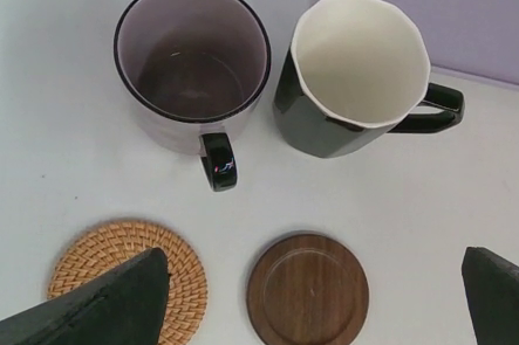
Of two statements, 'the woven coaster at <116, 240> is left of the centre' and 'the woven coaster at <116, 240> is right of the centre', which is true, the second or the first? the first
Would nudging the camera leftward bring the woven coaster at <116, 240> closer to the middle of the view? yes
